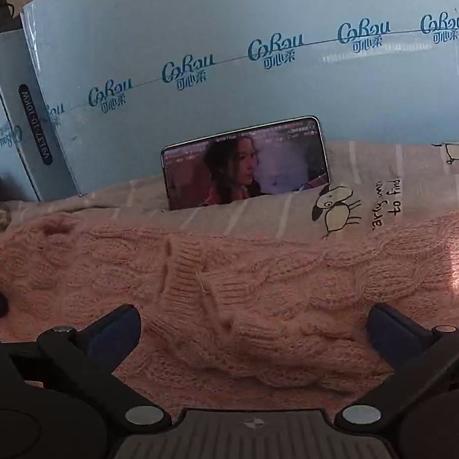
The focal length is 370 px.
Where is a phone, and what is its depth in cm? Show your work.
Location: (281, 157)
Endpoints: (164, 179), (324, 149)
Size in the image = √((324 − 164)² + (179 − 149)²) = 163 px
Physical size ≈ 16.4 cm
Distance = focal length × physical size / size in the image = 370 × 16.4 / 163 = 37.2 cm
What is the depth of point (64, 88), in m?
0.352
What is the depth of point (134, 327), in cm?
12.0
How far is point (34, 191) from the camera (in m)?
0.438
